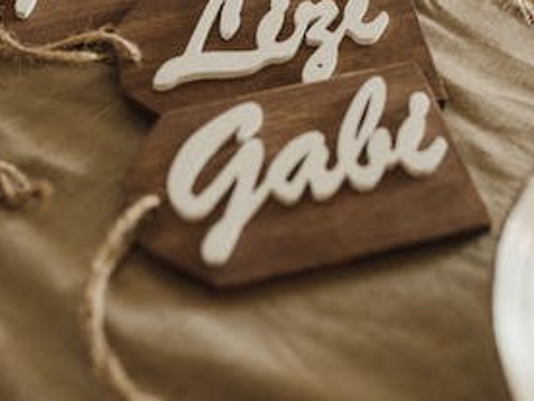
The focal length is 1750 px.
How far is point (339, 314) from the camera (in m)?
0.455
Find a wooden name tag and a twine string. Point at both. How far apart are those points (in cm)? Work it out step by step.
Wooden name tag: pixel (304, 177), depth ≈ 47.1 cm
Twine string: pixel (2, 45), depth ≈ 52.0 cm
Difference in the image plane ≈ 9.3 cm
Depth difference = 52.0 - 47.1 = 4.9 cm
Straight-line distance = √(difference in the image plane² + depth difference²) = √(9.3² + 4.9²) = 10.5 cm
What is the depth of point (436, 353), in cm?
44.8
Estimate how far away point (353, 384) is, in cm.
44.3
